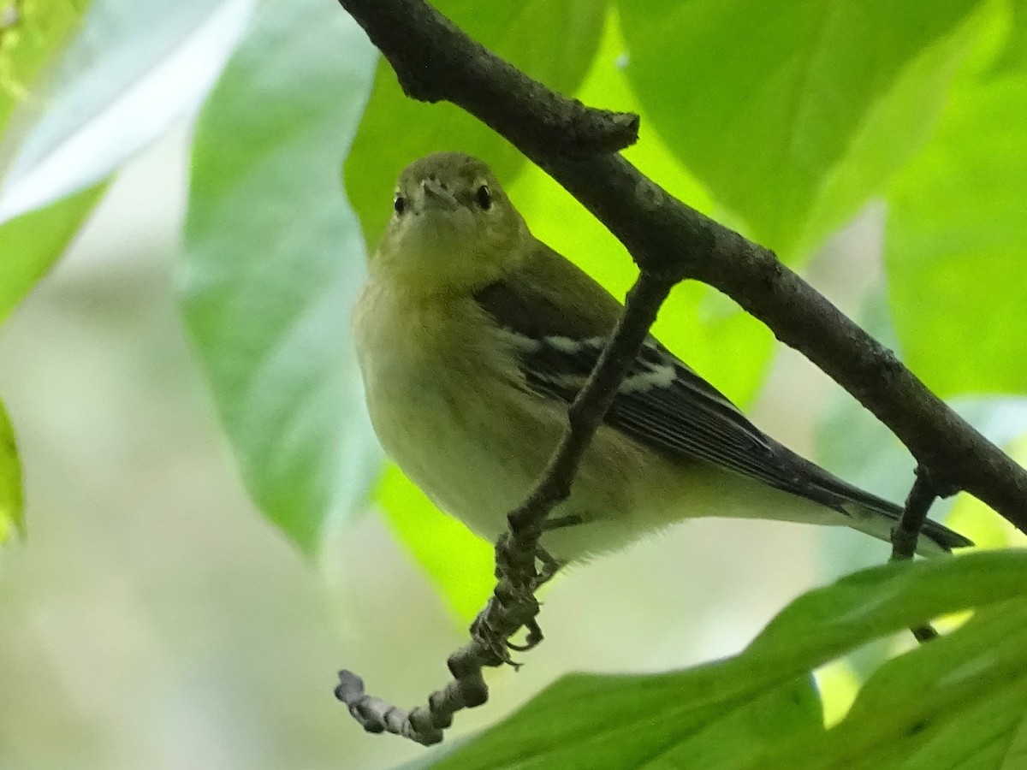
<question>Which sits in front relative to the camera, the warbler at (x=523, y=369) or the thin twig at (x=519, y=548)?</question>
<answer>The thin twig</answer>
<question>The warbler at (x=523, y=369) less wide than 12 centimetres? Reply YES or NO.</question>
<answer>YES</answer>
<question>Between the thin twig at (x=519, y=548) and the warbler at (x=523, y=369), how far is it (cm)? Roughly is fine. Spell it out.</question>
<answer>Eight centimetres</answer>
